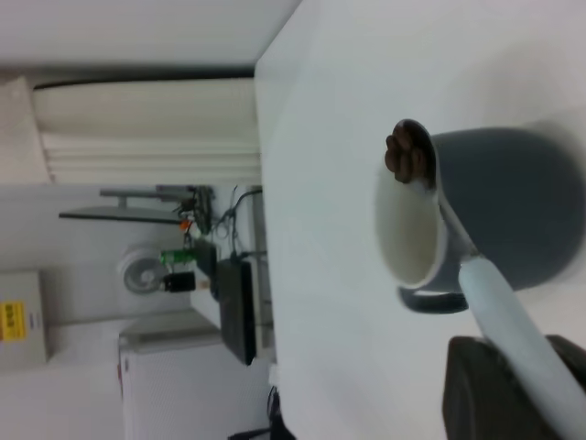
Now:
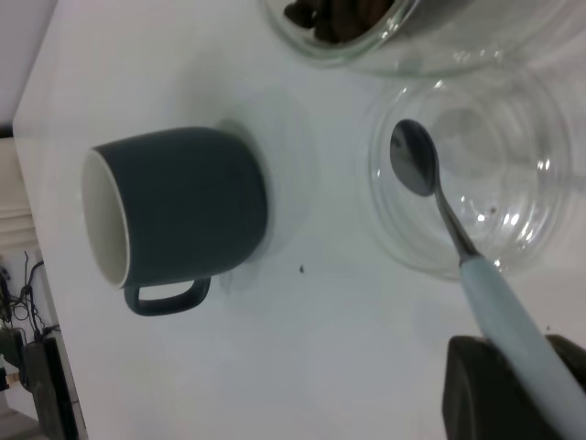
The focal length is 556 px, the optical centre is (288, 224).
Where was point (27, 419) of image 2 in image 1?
[204, 320]
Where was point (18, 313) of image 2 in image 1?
[219, 232]
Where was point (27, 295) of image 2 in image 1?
[231, 218]
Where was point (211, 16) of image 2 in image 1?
[555, 1]
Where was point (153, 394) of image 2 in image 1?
[364, 360]
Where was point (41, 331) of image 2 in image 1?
[238, 253]
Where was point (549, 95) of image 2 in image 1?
out of view
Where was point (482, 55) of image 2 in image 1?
out of view
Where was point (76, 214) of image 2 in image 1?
[310, 168]
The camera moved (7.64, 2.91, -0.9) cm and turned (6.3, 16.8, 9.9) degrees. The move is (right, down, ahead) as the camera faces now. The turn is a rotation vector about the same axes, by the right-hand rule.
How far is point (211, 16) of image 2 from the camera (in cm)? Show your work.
Same point in image 1: (555, 1)
Lens distortion: small
Corrected for the turn = (555, 1) rotated by (-6.3, -16.8, -9.9) degrees = (338, 59)
Disparity in x = 338 - 211 = 127 px
Pixels from centre = 338 - 288 = 50 px
Depth = (focal length * move right - pixels from centre * move ahead) / disparity = (556 * 7.64 - 50 * (-0.9)) / 127 = (4247.84 - (-45)) / 127 = 4292.84 / 127 = 33.8 cm
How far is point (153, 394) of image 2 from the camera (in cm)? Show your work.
Same point in image 1: (364, 360)
Lens distortion: small
Corrected for the turn = (364, 360) rotated by (-6.3, -16.8, -9.9) degrees = (229, 425)
Disparity in x = 229 - 153 = 76 px
Pixels from centre = 229 - 288 = -59 px
Depth = (focal length * move right - pixels from centre * move ahead) / disparity = (556 * 7.64 - (-59) * (-0.9)) / 76 = (4247.84 - 53.1) / 76 = 4194.74 / 76 = 55.2 cm
